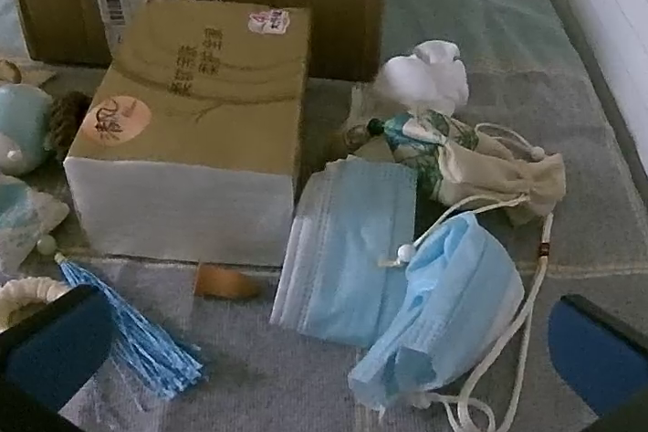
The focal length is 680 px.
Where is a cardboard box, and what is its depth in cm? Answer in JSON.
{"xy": [181, 165], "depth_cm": 26.2}
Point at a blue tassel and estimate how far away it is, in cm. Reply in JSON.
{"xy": [165, 367], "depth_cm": 25.1}
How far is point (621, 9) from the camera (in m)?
0.421
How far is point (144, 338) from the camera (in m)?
0.262
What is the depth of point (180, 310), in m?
0.278
